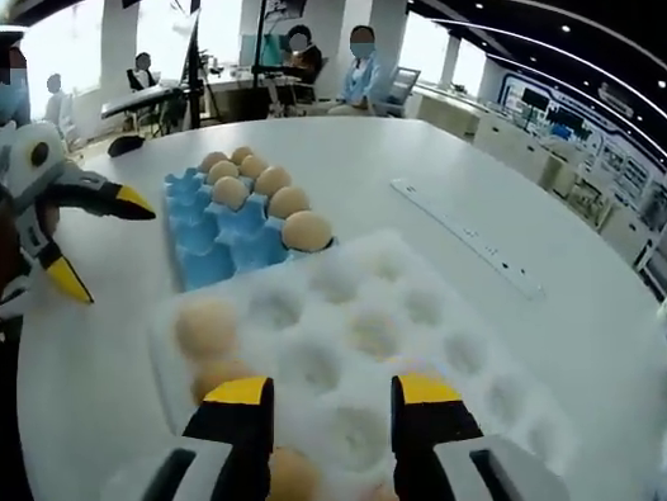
Prompt: At what distance from the camera does point 306,296 appear, in millimetres? Digits only.
Response: 195

Prompt: Need depth of point 166,124 from the camera. Give it in millimetres. Digits only.
Response: 1818

Prompt: how about point 188,406, is it farther than 200 mm from the camera
Response: No

Prompt: When you look at this photo, can you tell me which of the two, point 341,221 or point 200,225, is positioned farther away from the camera that took it?
Response: point 341,221

Prompt: I'd like the distance from the camera to point 222,138. Give it in millimetres. Digits only.
Response: 532

Prompt: depth of point 216,362
Give it in millimetres. Digits only.
Response: 131

